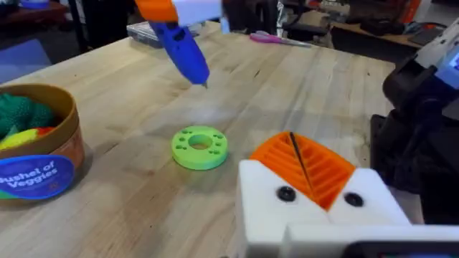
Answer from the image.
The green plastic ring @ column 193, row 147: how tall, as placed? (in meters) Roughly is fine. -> 0.02
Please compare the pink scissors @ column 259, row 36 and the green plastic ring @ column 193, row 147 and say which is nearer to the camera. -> green plastic ring
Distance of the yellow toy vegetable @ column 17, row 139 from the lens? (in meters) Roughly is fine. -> 0.26
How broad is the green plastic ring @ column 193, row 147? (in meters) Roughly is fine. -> 0.08
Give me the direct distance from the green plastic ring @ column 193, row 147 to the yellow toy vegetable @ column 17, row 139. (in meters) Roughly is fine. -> 0.22
